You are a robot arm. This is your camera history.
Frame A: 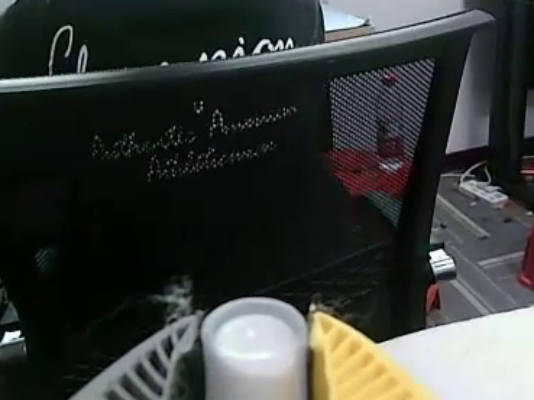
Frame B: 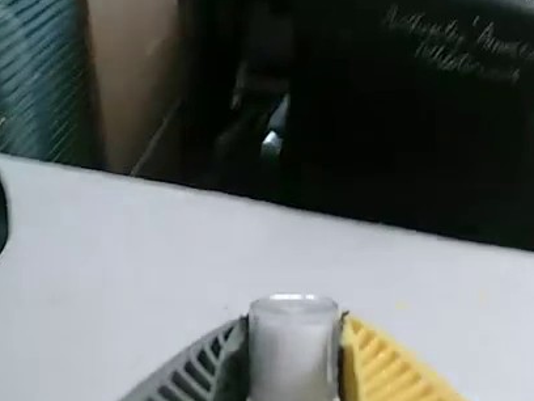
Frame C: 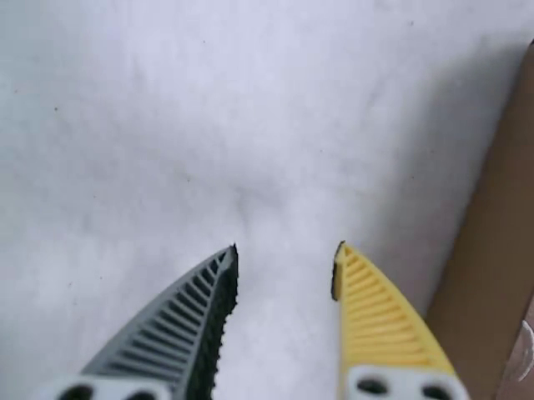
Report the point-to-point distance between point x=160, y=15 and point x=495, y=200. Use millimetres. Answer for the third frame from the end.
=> About 1748 millimetres.
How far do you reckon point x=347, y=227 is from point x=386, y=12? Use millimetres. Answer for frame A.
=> About 1683 millimetres.
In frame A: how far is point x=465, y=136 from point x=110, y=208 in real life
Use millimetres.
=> Around 2089 millimetres, point to point.
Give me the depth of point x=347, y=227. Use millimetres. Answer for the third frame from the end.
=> Approximately 746 millimetres.
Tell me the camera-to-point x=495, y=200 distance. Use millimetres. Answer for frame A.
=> Close to 2214 millimetres.
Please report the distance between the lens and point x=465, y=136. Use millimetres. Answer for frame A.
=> Around 2501 millimetres.
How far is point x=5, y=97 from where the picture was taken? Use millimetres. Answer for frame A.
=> Depth: 539 millimetres.
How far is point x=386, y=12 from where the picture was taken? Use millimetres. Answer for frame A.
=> About 2252 millimetres.
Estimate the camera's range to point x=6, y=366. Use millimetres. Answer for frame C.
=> Around 154 millimetres.
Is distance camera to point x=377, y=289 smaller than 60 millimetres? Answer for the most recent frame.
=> no
